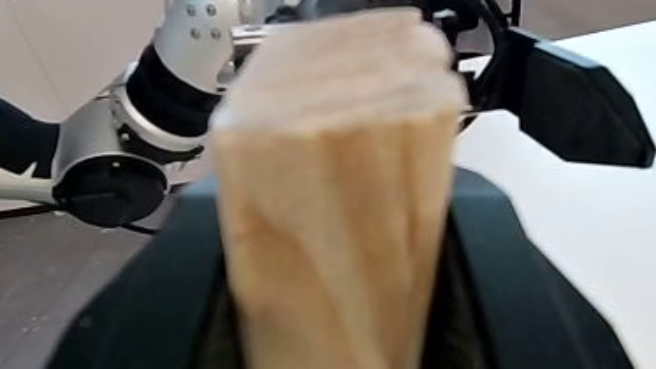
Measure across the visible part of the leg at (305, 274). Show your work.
Real size ≈ 2.5 cm
Opposite edges: (226, 261), (431, 295)
Size in the image = √((431 - 226)² + (295 - 261)²) = 208 px
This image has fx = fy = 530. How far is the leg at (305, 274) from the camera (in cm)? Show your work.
Distance from the camera = focal length × real size / size in the image = 530 × 2.5 / 208 = 6.4 cm
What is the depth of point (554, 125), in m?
0.165
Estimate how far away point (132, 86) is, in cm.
30.9
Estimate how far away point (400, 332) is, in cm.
6.7
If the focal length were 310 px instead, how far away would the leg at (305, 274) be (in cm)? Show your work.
Distance from the camera = focal length × real size / size in the image = 310 × 2.5 / 208 = 3.7 cm
